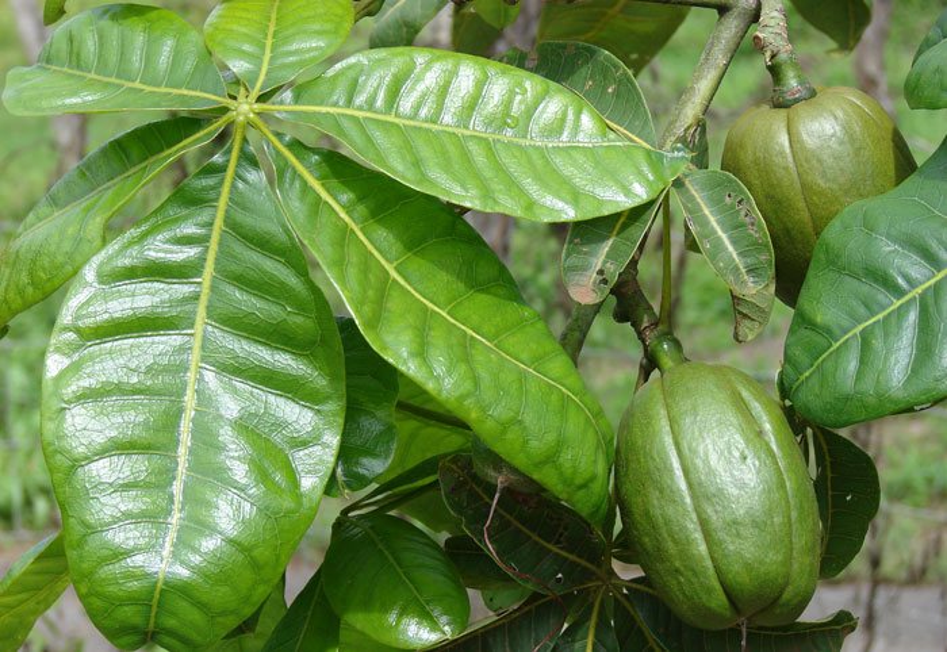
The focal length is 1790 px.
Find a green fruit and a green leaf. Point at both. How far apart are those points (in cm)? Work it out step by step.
Green fruit: pixel (719, 498), depth ≈ 74.4 cm
Green leaf: pixel (192, 413), depth ≈ 71.8 cm
Difference across the image ≈ 21.7 cm
Depth difference = 74.4 − 71.8 = 2.6 cm
Distance = √(difference across the image² + depth difference²) = √(21.7² + 2.6²) = 21.9 cm
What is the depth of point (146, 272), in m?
0.74
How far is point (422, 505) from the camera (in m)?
0.92
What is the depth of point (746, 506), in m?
0.74
